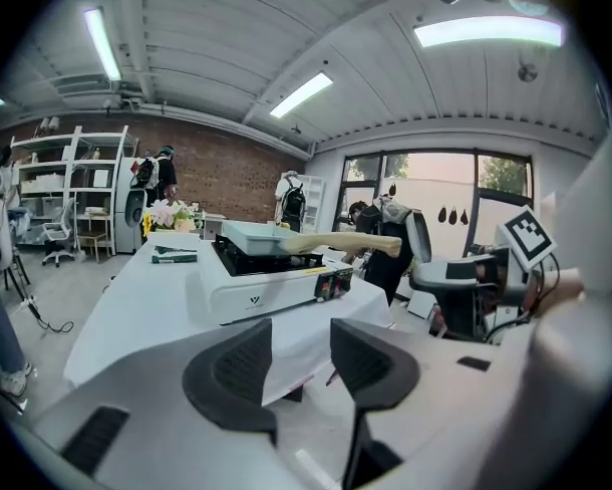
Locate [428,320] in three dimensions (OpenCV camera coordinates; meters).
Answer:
(1.602, 0.984, 1.547)

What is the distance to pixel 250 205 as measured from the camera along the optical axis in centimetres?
329.5

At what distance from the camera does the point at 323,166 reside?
3.517 meters

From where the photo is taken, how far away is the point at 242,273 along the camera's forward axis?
22.6 centimetres

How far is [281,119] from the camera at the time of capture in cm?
258.6

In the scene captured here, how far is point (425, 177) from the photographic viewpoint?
6.806 ft

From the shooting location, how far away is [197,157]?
92.13 inches

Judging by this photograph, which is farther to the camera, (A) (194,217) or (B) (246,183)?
(B) (246,183)

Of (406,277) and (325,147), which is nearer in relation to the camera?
(406,277)

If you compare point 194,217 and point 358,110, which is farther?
point 358,110

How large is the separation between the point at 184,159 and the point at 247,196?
1.528 metres

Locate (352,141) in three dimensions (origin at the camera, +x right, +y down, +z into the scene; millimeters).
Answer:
(975, -2152, 2720)

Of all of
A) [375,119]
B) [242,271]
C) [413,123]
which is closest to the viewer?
[242,271]

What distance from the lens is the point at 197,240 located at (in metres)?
0.430

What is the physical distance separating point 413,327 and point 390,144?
294.6cm

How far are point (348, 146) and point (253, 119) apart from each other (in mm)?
2141

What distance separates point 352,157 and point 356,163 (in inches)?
7.75

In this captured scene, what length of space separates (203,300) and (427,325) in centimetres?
223.2

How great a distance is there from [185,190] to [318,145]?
3.257 metres

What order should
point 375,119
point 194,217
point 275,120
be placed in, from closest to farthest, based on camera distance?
point 194,217 → point 375,119 → point 275,120

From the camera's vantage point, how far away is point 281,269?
28.4 cm

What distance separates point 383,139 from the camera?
7.598ft

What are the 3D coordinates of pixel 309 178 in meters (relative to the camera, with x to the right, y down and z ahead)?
(0.085, -1.539, 3.323)
